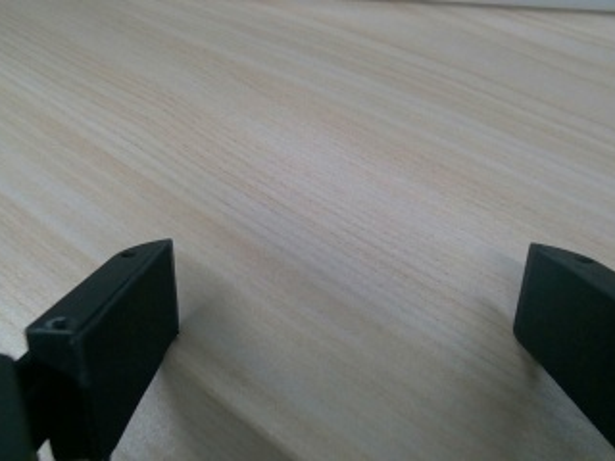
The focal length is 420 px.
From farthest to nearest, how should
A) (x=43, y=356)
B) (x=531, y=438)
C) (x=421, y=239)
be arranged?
(x=421, y=239), (x=531, y=438), (x=43, y=356)

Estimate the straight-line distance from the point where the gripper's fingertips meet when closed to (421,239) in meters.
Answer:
0.023

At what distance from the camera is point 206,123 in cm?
13.2

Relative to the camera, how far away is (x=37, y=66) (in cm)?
14.5

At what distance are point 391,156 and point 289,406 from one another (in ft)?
0.251

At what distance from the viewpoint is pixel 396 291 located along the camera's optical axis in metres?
0.106

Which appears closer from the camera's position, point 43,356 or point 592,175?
point 43,356

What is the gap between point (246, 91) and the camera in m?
0.140

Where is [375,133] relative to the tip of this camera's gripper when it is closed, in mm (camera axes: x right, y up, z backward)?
(13, 37, -19)

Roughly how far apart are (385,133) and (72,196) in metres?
0.095

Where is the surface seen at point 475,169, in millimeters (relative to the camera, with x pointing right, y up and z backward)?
(50, 18, -125)

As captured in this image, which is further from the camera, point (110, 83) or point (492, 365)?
point (110, 83)

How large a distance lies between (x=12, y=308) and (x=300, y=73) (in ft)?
0.362

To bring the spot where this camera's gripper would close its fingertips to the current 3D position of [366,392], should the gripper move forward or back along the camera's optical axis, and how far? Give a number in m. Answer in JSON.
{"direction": "back", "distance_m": 0.019}

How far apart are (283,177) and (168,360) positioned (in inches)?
2.29

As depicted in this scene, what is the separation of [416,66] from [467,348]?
0.098 meters

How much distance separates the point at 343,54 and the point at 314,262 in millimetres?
83

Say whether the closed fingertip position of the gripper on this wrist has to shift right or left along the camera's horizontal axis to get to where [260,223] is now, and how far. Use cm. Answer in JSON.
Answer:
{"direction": "left", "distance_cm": 2.1}

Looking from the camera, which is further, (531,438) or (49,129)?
(49,129)

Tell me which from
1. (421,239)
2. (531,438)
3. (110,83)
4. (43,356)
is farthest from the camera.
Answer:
(110,83)

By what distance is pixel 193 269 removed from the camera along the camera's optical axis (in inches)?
4.24

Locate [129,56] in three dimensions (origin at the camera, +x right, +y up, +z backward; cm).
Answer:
(-6.3, 6.2, -14.8)

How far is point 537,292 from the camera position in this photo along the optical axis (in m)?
0.083

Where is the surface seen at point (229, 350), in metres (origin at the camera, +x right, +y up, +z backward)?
(-0.018, -0.028, -0.098)

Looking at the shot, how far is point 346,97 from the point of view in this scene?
0.457 ft

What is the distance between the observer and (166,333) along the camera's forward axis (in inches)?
3.40

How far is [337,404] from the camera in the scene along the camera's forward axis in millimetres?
92
